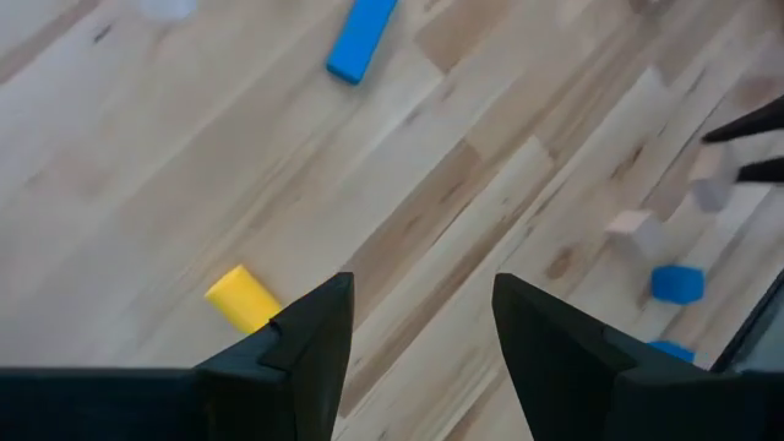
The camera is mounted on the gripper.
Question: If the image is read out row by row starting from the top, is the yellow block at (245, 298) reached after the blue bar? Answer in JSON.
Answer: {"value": "yes"}

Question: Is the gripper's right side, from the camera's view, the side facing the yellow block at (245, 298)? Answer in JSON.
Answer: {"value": "no"}

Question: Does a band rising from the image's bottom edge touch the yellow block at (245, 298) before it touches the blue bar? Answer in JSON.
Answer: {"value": "yes"}

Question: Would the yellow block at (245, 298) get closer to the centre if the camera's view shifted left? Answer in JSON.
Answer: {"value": "yes"}

